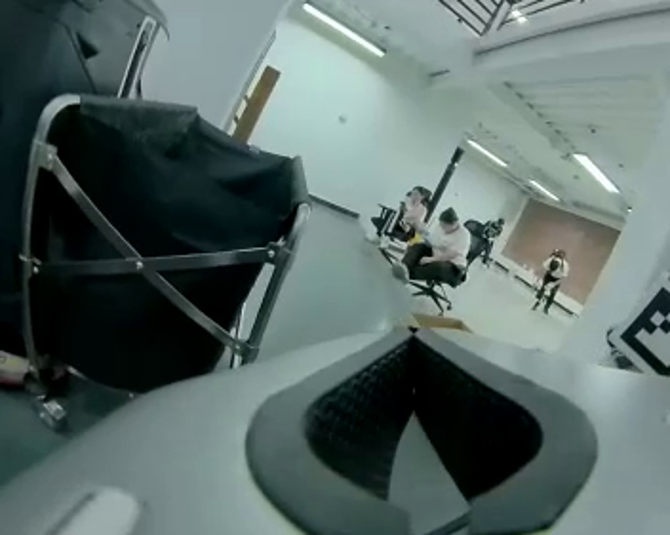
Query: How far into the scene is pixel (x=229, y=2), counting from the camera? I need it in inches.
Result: 34.3 inches from the camera.
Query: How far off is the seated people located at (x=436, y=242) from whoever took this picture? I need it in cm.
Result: It's about 301.5 centimeters away.
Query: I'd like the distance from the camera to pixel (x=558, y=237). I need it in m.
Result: Maybe 4.240 meters.
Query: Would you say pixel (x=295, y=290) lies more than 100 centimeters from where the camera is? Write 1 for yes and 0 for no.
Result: 1
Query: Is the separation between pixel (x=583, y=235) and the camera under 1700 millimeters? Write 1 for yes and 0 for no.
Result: 0
